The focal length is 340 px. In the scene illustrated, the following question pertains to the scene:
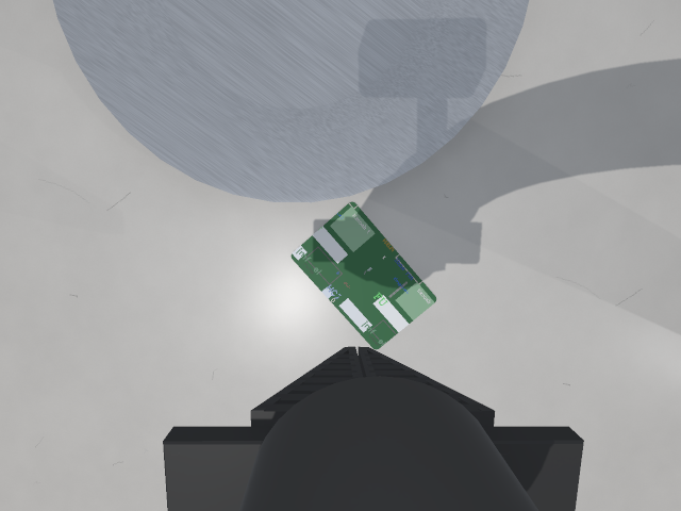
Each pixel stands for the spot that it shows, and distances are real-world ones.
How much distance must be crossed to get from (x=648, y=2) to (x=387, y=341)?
25.4cm

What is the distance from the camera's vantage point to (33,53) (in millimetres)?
200

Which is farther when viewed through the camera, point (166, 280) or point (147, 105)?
point (166, 280)

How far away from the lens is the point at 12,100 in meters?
0.204

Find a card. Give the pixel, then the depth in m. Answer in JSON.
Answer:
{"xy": [363, 276], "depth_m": 0.218}

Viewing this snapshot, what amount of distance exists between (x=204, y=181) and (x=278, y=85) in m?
0.071

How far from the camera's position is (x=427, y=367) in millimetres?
228

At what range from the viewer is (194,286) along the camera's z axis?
22.0 cm

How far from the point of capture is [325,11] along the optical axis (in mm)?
193

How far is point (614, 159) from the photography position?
209 mm

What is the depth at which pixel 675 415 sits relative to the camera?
0.763ft

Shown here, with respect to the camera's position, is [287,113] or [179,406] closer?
[287,113]

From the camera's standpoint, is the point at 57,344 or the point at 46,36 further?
the point at 57,344

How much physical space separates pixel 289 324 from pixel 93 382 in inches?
5.56

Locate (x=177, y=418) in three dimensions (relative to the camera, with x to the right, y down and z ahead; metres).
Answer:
(-0.113, 0.113, 0.233)

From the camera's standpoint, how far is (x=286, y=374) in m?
0.228

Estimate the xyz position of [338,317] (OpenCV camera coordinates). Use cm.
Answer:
(-0.1, 4.1, 22.3)

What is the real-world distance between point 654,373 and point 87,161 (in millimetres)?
396
